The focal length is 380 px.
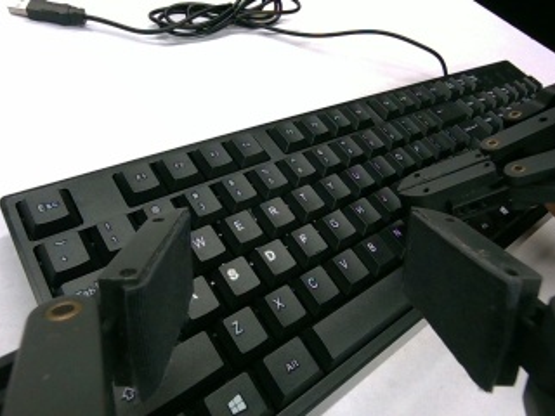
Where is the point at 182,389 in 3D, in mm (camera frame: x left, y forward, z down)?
(30, 117, 57)

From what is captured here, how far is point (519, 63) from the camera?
1.431ft

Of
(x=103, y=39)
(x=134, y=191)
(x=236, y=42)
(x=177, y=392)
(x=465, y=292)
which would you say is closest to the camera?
(x=465, y=292)

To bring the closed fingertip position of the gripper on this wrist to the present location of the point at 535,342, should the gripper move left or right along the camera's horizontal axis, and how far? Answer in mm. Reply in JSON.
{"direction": "right", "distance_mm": 38}

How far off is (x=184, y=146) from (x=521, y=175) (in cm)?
14.7

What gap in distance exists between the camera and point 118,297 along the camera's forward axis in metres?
0.066

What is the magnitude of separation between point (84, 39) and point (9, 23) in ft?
0.146

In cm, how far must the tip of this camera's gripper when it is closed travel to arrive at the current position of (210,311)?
4.9

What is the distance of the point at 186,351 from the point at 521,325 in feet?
0.317

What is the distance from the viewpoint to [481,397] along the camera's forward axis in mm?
165

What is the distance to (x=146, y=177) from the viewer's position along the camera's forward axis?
16.0 cm

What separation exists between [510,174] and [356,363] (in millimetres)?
100

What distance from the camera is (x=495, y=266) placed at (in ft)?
0.241

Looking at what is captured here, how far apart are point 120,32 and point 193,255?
0.646ft

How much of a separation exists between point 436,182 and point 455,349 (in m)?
0.104

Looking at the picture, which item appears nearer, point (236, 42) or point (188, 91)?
point (188, 91)

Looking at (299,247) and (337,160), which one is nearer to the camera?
(299,247)

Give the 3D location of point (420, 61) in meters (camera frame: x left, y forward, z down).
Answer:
(-0.137, 0.363, -0.141)

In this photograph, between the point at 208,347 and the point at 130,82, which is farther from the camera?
the point at 130,82

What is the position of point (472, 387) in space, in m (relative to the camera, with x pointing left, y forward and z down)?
(-0.086, 0.167, 0.079)

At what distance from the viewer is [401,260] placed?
0.181 m

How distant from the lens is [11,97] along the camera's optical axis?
19.5 centimetres

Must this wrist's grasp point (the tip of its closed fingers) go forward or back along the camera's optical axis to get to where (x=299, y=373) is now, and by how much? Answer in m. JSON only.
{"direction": "forward", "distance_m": 0.019}

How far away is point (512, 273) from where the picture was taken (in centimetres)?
7.2

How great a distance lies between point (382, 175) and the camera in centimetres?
20.5

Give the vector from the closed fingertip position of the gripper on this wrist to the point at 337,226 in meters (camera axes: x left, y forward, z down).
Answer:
(-0.020, 0.061, 0.002)

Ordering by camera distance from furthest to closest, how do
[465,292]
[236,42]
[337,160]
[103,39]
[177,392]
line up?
[236,42] → [103,39] → [337,160] → [177,392] → [465,292]
